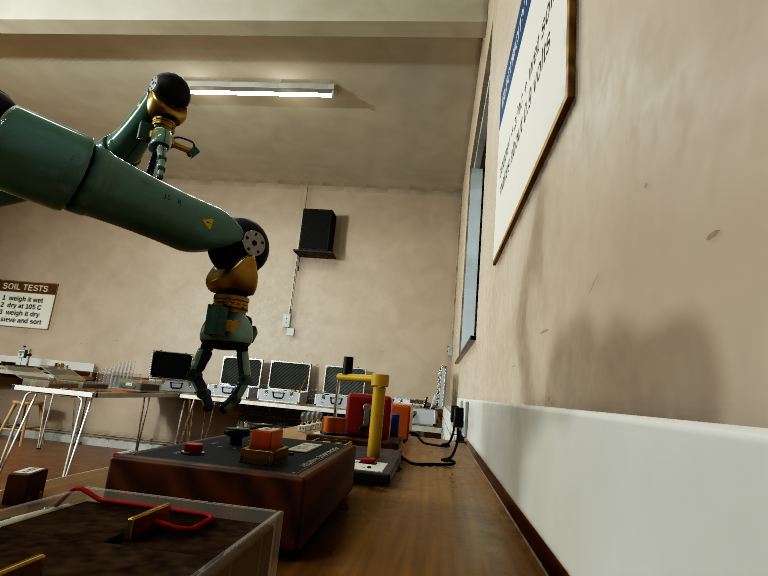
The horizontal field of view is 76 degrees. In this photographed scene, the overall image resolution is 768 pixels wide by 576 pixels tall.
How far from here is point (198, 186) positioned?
620.8 cm

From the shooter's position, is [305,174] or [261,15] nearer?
[261,15]

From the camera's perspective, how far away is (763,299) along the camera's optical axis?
0.24 m

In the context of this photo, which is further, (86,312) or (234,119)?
(86,312)

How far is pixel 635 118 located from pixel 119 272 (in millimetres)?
6621

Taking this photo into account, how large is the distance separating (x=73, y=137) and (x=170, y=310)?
5.95 m

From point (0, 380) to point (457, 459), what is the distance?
6727 millimetres

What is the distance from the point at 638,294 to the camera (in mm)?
398

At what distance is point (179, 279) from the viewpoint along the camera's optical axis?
5965mm

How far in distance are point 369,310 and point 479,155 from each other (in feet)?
8.11

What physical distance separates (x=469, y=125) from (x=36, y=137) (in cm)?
435.4

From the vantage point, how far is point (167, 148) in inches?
33.28

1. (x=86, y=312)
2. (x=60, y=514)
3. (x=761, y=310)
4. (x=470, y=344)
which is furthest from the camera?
(x=86, y=312)

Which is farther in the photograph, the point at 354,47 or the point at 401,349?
the point at 401,349

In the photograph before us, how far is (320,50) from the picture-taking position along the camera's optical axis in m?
3.61

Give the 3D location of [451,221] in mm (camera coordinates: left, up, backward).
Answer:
(-792, 780, -5777)

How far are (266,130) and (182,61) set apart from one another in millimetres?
1074

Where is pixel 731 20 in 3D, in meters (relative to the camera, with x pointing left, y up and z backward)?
(-0.204, 0.157, -0.289)

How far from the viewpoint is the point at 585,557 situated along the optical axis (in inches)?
9.93

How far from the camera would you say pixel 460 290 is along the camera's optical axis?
13.896ft

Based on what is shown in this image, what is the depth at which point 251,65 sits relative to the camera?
12.642 ft

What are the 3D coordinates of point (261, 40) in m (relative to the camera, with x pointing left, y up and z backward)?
(0.885, 1.788, -3.559)

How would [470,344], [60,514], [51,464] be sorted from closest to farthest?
1. [60,514]
2. [470,344]
3. [51,464]
